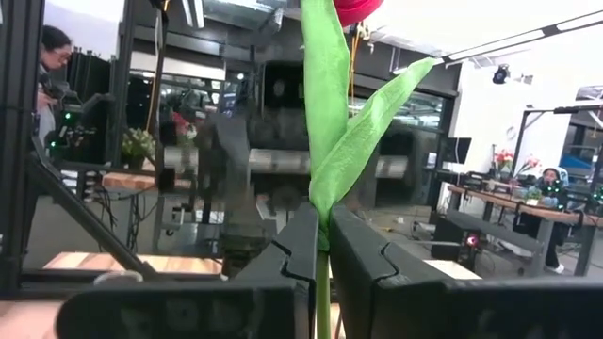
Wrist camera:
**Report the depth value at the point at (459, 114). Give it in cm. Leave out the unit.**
476.7

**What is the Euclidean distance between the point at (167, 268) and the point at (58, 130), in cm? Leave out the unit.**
121.8

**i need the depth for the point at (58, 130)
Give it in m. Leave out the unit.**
1.409

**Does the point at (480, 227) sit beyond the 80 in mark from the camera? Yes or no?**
yes

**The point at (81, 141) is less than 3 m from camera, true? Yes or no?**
yes

